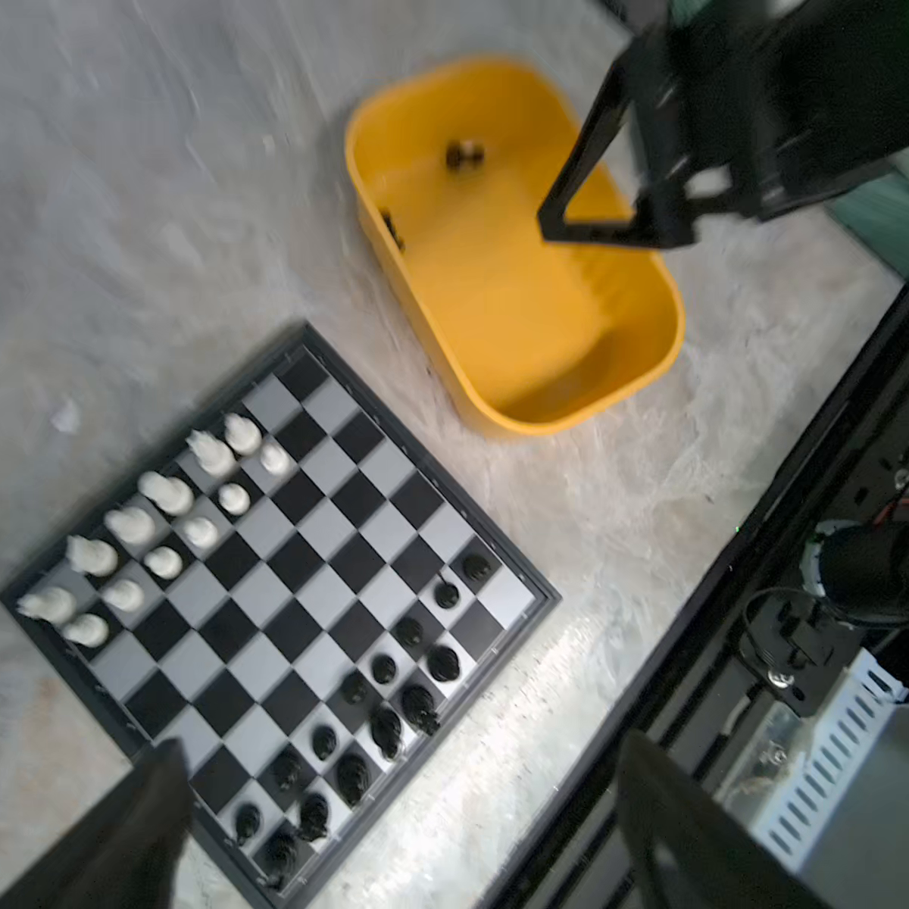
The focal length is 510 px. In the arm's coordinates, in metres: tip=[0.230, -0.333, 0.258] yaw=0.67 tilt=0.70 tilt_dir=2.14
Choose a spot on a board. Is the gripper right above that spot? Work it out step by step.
Board: pixel (313, 551)
Spot straight below the gripper: (363, 643)
Offset right in the image ≈ -0.032 m
Offset up in the image ≈ 0.052 m
Image right, in the arm's axes = (cos(yaw), sin(yaw)) = (cos(0.67), sin(0.67)) = (0.784, 0.621)
Image up, in the arm's axes = (-sin(yaw), cos(yaw)) = (-0.621, 0.784)
Move = offset right · image right + offset up · image up = -0.032 · (0.784, 0.621) + 0.052 · (-0.621, 0.784) = (-0.057, 0.021) m
Target = tip + move = (0.230, -0.333) + (-0.057, 0.021) = (0.173, -0.312) m
Length of the move = √((-0.057)² + 0.021²) = 0.061 m
Lined up (within 0.02 m)? 0.061 ≥ 0.02, so no
